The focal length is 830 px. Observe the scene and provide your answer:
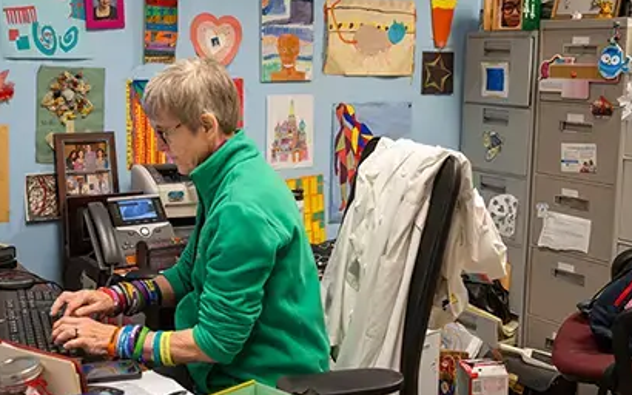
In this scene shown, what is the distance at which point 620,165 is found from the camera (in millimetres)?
3332

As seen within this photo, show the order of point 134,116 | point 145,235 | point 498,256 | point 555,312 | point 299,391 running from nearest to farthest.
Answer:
1. point 299,391
2. point 498,256
3. point 145,235
4. point 134,116
5. point 555,312

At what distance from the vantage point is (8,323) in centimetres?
176

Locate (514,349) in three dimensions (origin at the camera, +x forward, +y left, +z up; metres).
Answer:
(3.45, -0.80, -0.61)

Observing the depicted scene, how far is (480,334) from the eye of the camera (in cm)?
339

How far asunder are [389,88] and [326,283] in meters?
1.49

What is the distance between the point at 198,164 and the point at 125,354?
16.6 inches

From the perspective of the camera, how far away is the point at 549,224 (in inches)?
142

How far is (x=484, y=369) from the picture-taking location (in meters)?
2.72

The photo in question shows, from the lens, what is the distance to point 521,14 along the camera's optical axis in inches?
142

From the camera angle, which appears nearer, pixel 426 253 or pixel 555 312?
pixel 426 253

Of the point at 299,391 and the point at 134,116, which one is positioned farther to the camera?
the point at 134,116

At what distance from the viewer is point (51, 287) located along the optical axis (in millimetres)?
2124

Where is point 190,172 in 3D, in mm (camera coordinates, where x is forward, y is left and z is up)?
(1764, 269, 55)

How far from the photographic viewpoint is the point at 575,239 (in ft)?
11.5

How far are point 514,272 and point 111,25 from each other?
2.07 metres

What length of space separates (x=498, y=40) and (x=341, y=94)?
31.6 inches

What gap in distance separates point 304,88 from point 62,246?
1135mm

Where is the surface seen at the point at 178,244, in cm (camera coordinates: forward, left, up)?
(235, 39, -13)

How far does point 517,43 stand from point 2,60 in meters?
2.16

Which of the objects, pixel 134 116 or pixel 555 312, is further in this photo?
pixel 555 312

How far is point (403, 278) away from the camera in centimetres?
198

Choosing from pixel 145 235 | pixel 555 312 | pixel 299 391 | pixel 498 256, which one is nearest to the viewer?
pixel 299 391
